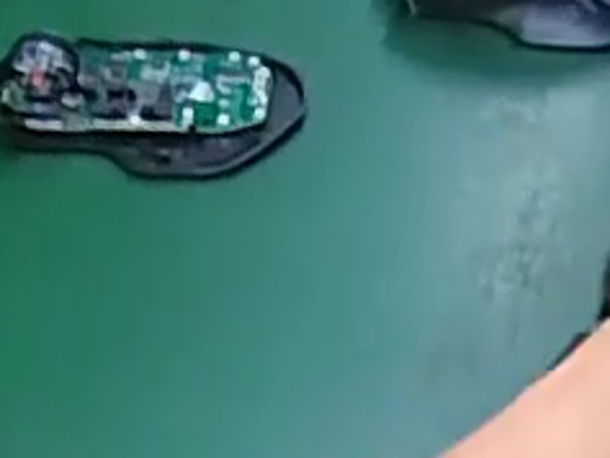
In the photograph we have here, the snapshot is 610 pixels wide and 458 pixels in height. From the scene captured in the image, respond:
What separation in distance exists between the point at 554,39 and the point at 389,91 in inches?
2.65

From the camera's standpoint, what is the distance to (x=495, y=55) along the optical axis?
0.568 m

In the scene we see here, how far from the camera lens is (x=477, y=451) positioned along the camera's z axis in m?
0.249

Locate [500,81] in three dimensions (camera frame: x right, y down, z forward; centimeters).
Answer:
(7.4, -5.6, 56.0)

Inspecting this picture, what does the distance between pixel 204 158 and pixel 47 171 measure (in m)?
0.060

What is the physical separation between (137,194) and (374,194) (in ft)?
0.278

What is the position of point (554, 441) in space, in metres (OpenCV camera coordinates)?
(0.042, 0.036, 0.246)

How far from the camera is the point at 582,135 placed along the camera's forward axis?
544 millimetres

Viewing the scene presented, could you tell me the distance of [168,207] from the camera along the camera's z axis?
51.9 cm

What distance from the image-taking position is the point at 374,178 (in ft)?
1.707

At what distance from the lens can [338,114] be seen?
0.539 meters

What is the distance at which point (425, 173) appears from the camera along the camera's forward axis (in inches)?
20.72

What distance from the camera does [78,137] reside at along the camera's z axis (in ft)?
1.728

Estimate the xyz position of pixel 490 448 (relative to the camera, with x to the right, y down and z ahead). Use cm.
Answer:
(3.1, 3.8, 25.0)

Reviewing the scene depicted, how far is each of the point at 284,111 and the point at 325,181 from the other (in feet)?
0.115

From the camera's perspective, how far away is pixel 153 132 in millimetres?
527
